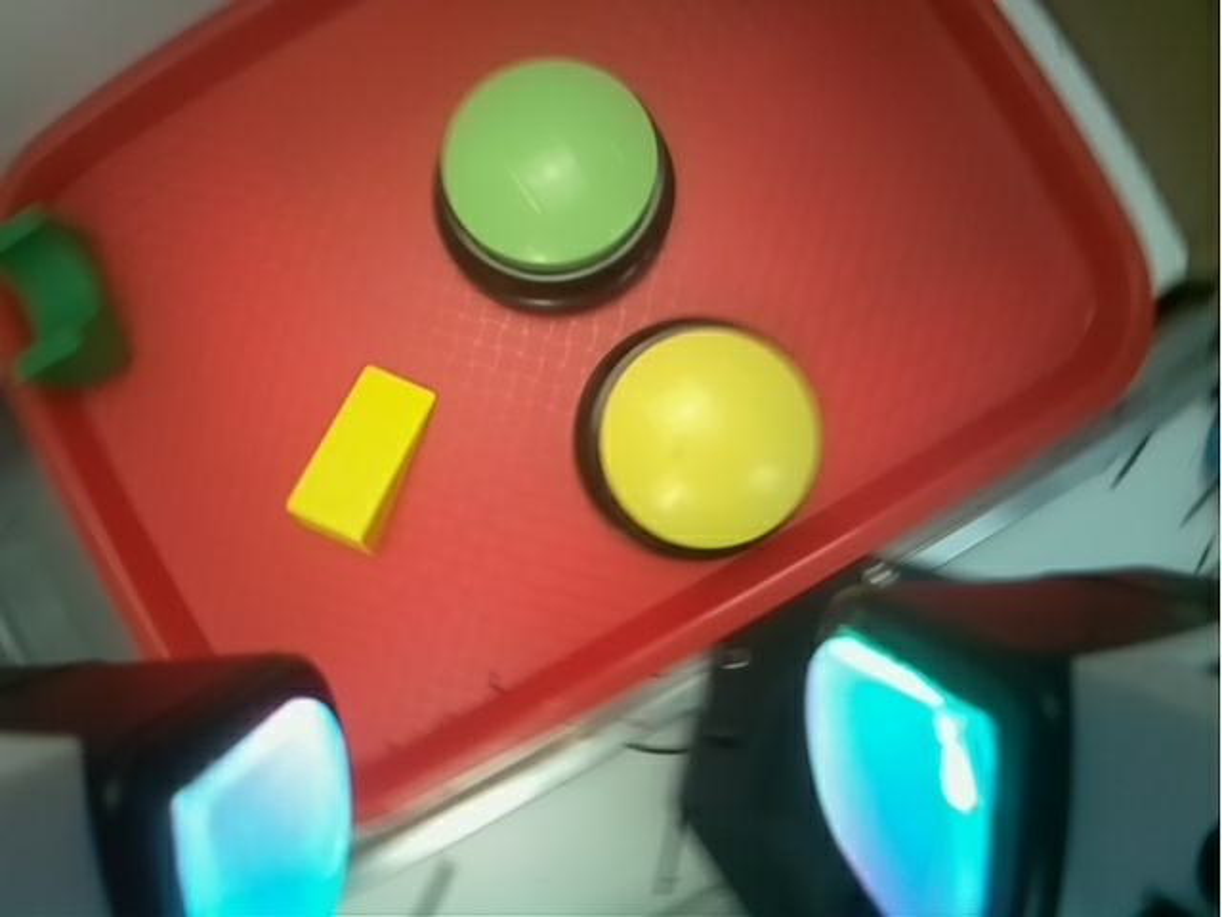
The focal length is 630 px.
Operator: Let me know the length of the yellow block seen at (365, 459). Use centimeters. Round it. Tell me briefly.
Robot: Probably 6 centimetres.
Operator: Grasp planning: width of the yellow button seen at (709, 434) (centimeters)? Round it. Tell me briefly.
Robot: Something like 8 centimetres.
Operator: How wide is the yellow block seen at (365, 459), for grasping purposes (centimeters)? Round it. Tell me briefly.
Robot: Something like 3 centimetres.
Operator: How far does the camera sit from the tray seen at (919, 249) (centimeters)? Round it. Tell me briefly.
Robot: Somewhere near 23 centimetres.
